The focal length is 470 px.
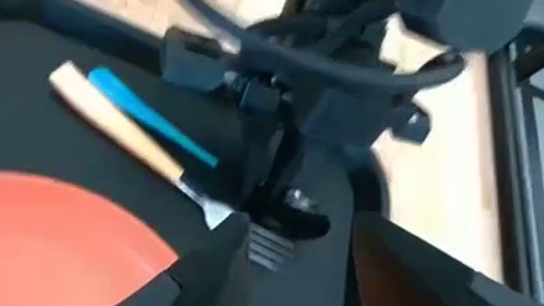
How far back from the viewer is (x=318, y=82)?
23.8 cm

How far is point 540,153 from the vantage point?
77.48 inches

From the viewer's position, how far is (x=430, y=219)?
41.1 cm

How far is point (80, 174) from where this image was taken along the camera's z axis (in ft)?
0.983

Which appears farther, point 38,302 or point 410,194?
point 410,194

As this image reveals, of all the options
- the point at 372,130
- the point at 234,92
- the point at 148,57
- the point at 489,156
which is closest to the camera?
the point at 372,130

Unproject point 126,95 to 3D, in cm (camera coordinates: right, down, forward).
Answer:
(-10.3, -4.1, 32.8)

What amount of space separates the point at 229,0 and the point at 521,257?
1.126ft

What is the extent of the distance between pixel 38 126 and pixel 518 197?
414 mm

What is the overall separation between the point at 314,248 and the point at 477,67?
12.50 inches

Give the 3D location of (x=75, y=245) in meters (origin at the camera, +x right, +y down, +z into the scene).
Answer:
(-0.115, 0.054, 0.270)

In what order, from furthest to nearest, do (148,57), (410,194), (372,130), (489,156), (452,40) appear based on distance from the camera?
(489,156) → (410,194) → (148,57) → (372,130) → (452,40)

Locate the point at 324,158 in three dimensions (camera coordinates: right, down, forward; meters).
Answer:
(0.043, 0.004, 0.389)

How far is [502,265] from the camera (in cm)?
42.2

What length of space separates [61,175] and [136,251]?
0.074 m

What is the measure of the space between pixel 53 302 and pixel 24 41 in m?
0.180

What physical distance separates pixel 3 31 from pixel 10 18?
0.011 metres

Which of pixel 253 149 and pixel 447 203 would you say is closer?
pixel 253 149

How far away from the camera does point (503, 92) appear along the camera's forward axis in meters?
0.510

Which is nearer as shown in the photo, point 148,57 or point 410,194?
point 148,57

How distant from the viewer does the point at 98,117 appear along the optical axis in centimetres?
31.2

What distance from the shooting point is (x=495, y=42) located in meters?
0.211

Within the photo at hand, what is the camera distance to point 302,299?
0.328m
